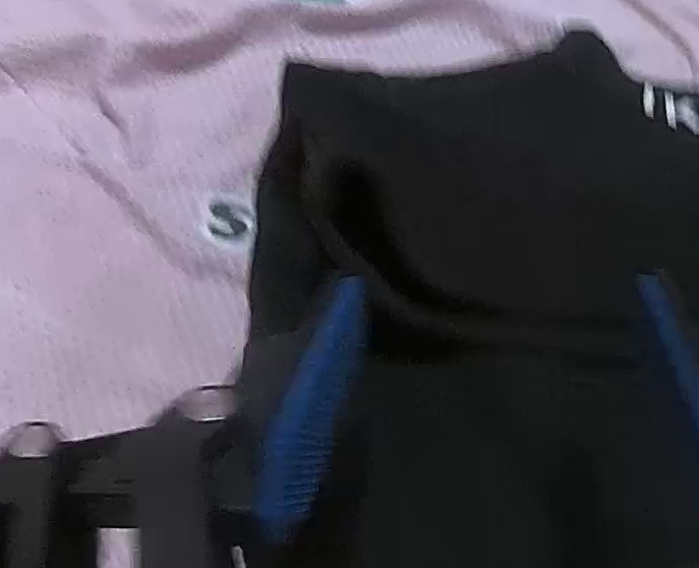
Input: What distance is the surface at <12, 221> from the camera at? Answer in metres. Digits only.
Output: 0.23
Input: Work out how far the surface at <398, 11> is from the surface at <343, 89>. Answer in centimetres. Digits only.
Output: 9
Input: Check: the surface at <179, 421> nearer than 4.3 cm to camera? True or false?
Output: False
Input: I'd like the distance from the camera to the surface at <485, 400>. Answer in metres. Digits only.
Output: 0.18
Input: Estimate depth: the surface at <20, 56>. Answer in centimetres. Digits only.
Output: 25
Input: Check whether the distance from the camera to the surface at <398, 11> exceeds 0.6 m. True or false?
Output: False
